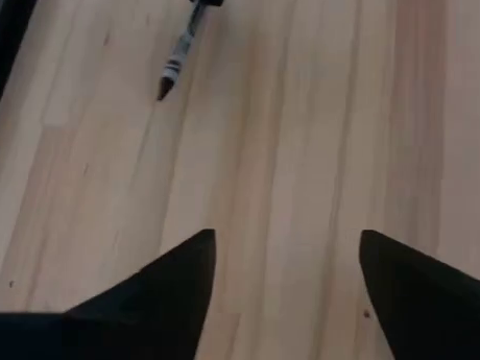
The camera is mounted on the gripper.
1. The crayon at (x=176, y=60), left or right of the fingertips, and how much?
left 6.3 cm
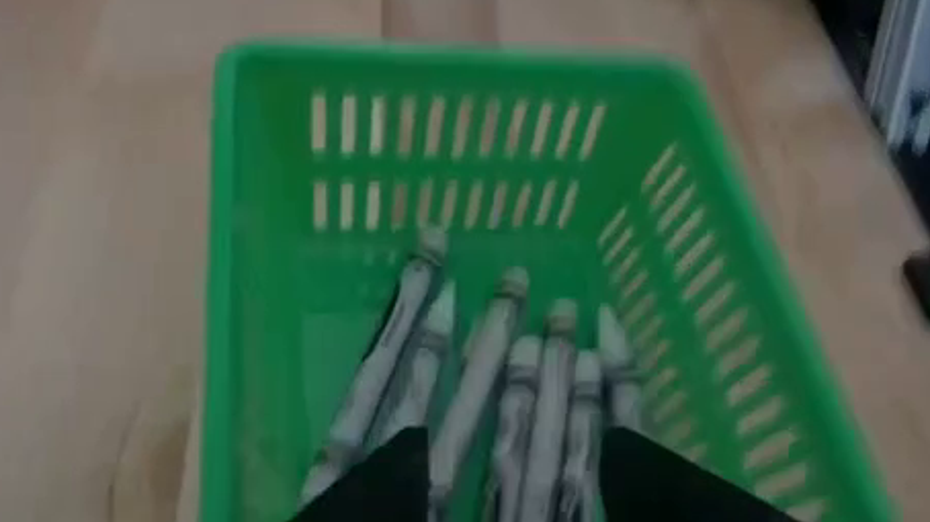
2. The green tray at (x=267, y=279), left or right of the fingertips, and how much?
left 5.3 cm
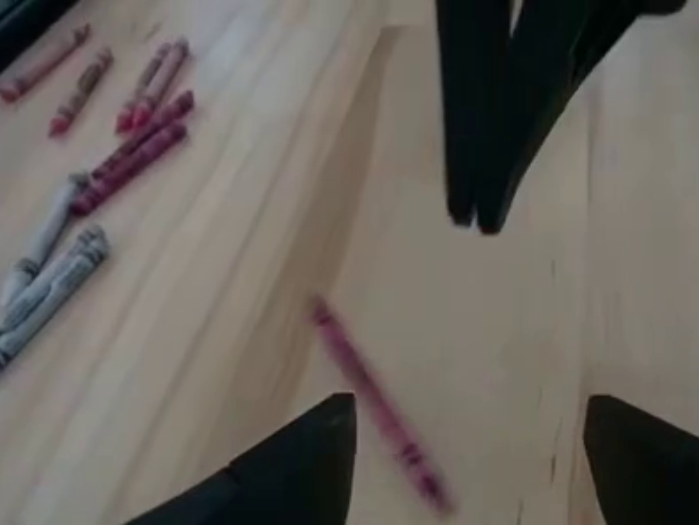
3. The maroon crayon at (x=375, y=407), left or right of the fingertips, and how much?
left 3.2 cm
